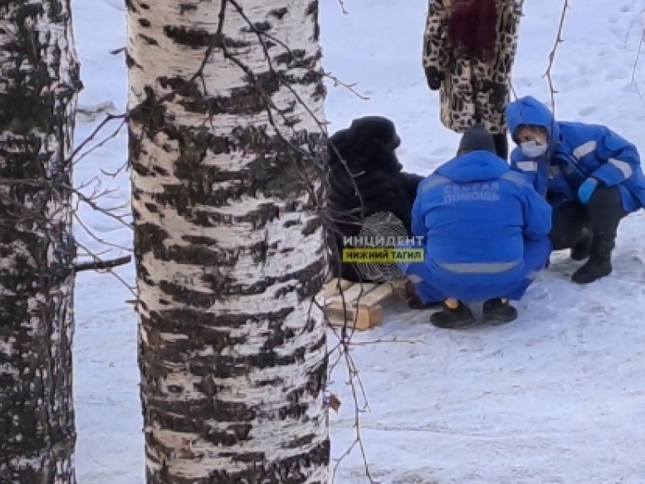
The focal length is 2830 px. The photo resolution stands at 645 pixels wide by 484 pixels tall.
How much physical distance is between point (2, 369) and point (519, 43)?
16.2 m

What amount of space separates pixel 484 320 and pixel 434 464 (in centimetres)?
295

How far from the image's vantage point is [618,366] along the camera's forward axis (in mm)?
13563

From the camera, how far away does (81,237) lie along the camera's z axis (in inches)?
682

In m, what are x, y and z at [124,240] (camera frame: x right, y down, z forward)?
(-1.22, -0.01, 17.29)

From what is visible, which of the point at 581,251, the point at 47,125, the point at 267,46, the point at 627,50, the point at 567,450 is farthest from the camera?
the point at 627,50

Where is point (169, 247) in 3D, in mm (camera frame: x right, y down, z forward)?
(-307, 12, 5679)

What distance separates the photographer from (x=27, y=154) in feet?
25.4

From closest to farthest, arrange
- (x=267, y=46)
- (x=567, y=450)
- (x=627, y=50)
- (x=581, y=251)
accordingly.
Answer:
(x=267, y=46)
(x=567, y=450)
(x=581, y=251)
(x=627, y=50)

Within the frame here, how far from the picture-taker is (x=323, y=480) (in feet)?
19.6

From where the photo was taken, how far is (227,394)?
18.7 ft

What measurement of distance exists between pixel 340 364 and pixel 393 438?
1.71 meters

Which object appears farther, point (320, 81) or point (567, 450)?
point (567, 450)

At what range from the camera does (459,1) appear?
15.8 meters

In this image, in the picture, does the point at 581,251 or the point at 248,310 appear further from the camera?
the point at 581,251

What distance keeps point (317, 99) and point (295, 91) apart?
12 cm

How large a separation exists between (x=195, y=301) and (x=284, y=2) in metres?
0.64

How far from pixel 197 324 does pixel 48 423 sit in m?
2.56

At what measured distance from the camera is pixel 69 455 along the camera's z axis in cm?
837

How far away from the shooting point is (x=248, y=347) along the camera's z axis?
565 cm

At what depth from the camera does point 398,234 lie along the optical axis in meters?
14.8

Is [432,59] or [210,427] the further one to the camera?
[432,59]

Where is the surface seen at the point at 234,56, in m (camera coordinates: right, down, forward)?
(-0.17, -0.36, 5.43)
